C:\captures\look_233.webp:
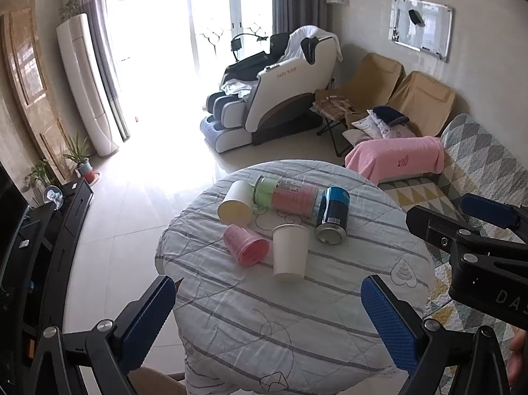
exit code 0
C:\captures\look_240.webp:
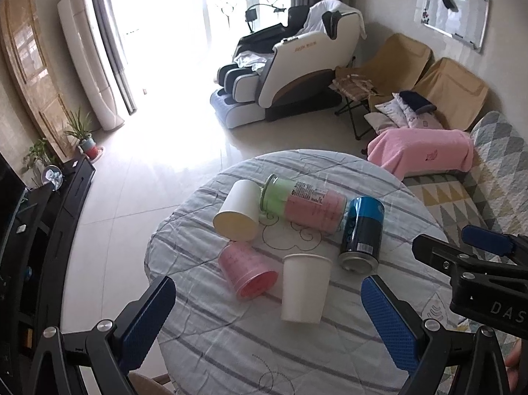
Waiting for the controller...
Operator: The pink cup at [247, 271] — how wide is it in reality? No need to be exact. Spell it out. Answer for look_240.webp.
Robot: Six centimetres.
